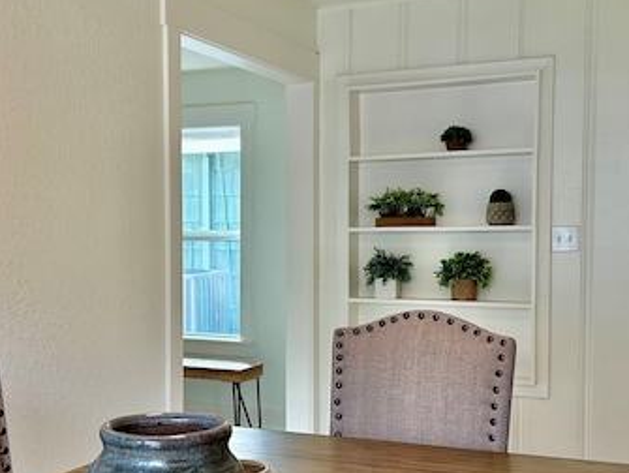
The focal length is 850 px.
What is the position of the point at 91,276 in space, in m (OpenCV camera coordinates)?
(-0.68, 0.12, 2.54)

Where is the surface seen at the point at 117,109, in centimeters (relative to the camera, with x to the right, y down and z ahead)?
(-62, -40, 266)

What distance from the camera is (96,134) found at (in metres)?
2.58

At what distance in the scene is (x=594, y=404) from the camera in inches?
139

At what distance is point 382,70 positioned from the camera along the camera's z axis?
3928 mm

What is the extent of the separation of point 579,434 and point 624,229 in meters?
0.87

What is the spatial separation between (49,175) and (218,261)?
270 centimetres

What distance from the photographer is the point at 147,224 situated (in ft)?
9.17

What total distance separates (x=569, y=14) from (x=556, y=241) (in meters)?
0.94

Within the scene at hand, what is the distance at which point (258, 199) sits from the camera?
4926 mm

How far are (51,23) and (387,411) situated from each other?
143cm

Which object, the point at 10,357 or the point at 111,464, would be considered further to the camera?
the point at 10,357

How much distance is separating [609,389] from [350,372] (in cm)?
178

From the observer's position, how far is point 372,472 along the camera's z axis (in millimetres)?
1624

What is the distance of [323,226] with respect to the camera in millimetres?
4036

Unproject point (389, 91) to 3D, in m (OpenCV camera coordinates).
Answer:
(0.35, -0.68, 4.01)

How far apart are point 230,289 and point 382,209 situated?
1.41 meters

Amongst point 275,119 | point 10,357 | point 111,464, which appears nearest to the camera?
point 111,464

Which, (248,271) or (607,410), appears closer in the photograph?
(607,410)

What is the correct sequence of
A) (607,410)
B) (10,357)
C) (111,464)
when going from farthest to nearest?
(607,410) → (10,357) → (111,464)

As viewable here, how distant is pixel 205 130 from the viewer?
200 inches

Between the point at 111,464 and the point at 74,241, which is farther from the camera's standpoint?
the point at 74,241

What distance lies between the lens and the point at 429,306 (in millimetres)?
3873
